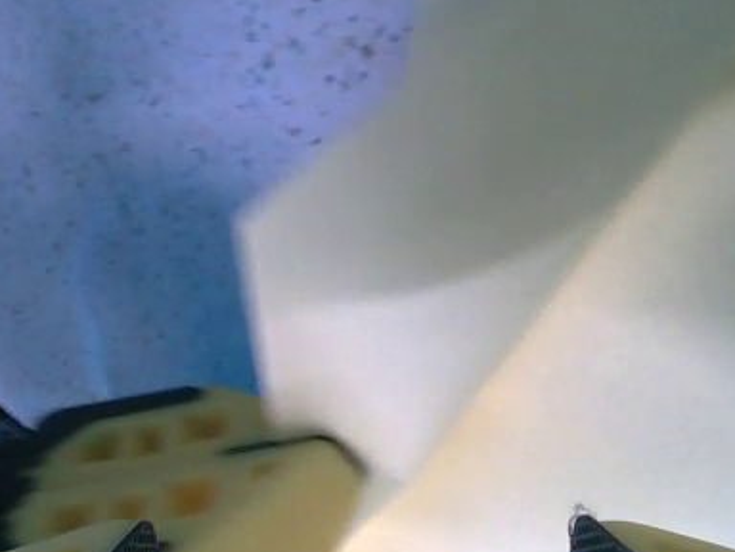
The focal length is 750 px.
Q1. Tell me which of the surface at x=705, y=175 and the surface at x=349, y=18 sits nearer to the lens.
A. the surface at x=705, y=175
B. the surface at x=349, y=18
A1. A. the surface at x=705, y=175

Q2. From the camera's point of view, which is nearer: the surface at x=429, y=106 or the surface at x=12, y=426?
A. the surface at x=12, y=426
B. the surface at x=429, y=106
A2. B. the surface at x=429, y=106

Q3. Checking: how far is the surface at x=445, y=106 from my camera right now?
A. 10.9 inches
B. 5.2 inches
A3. B. 5.2 inches

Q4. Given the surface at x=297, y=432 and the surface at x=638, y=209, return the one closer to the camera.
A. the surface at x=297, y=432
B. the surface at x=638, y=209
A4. B. the surface at x=638, y=209

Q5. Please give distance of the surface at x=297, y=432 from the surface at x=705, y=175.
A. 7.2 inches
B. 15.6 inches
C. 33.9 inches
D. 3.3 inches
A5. D. 3.3 inches

